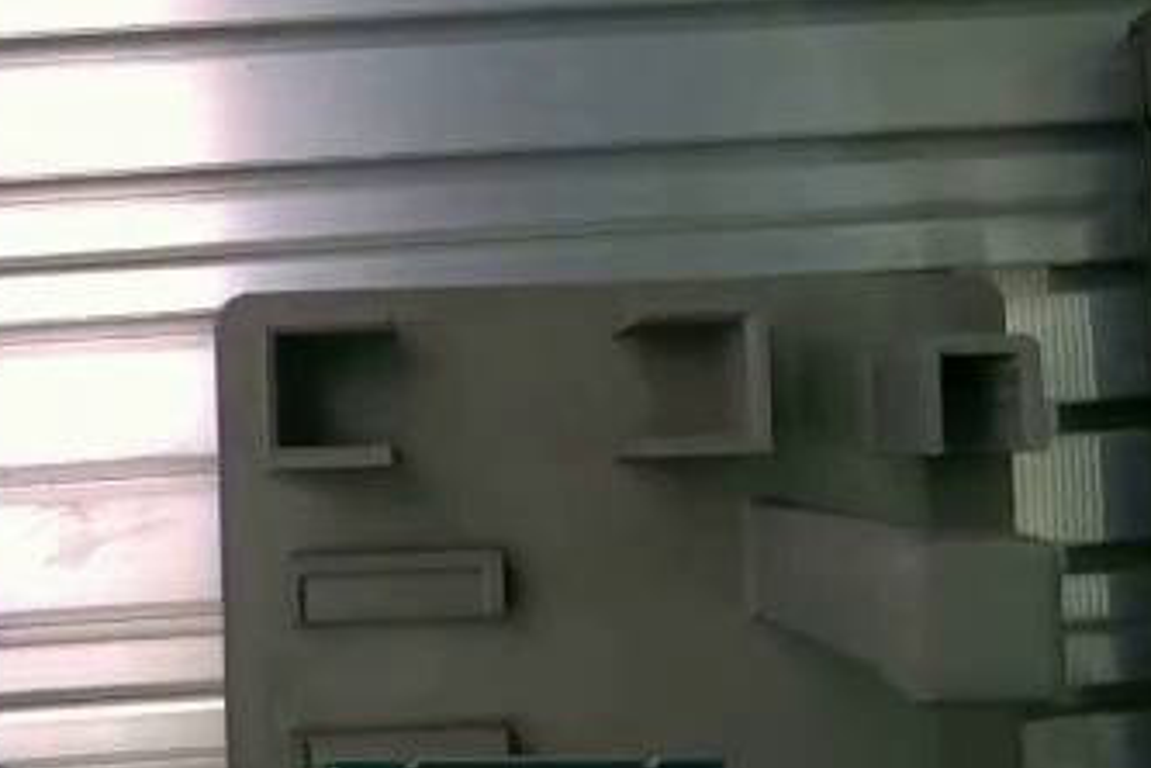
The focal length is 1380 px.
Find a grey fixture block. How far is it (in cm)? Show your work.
Pixel: (948, 614)
Edge pixels: (891, 683), (910, 532)
Apparent size = √((910 - 891)² + (683 - 532)²) = 152 px
Physical size ≈ 2.7 cm
Distance from the camera = focal length × physical size / apparent size = 1380 × 2.7 / 152 = 24.5 cm
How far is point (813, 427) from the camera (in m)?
0.377
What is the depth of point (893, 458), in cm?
37.7
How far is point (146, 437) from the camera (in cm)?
37.7
